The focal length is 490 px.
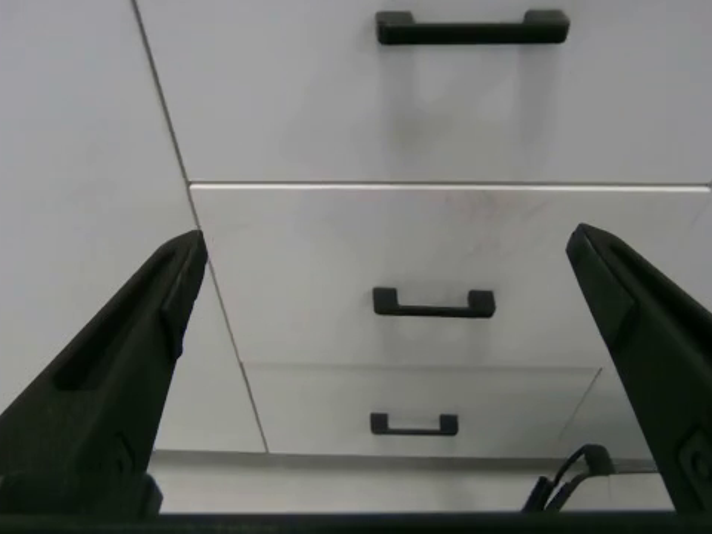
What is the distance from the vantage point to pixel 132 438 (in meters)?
0.084

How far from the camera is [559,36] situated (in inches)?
10.36

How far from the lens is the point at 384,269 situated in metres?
0.399

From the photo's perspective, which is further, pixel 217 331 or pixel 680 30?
pixel 217 331

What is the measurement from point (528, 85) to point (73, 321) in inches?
16.97

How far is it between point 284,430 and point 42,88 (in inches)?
17.02

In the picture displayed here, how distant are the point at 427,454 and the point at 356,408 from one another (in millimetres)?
149

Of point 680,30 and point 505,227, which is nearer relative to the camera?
point 680,30

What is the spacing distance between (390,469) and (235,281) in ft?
1.330

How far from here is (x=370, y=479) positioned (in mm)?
664

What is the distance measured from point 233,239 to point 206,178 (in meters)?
0.056

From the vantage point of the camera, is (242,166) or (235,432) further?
(235,432)

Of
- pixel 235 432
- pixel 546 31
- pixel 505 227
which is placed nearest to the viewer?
pixel 546 31

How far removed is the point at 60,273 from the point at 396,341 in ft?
0.992

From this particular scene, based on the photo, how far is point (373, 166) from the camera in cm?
33.6

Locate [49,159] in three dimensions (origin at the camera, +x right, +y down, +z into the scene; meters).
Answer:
(-0.213, -0.075, 0.334)

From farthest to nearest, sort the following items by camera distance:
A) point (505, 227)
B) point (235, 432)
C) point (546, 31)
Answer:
point (235, 432) → point (505, 227) → point (546, 31)

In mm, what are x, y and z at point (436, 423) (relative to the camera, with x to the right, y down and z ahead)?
(94, 184, 565)

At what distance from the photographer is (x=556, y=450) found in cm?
60.9

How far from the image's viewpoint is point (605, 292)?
0.368 ft

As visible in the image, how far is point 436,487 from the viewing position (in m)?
0.662

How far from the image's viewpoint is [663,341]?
3.63 inches

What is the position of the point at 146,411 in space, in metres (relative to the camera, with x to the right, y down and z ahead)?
(-0.040, 0.027, 0.091)
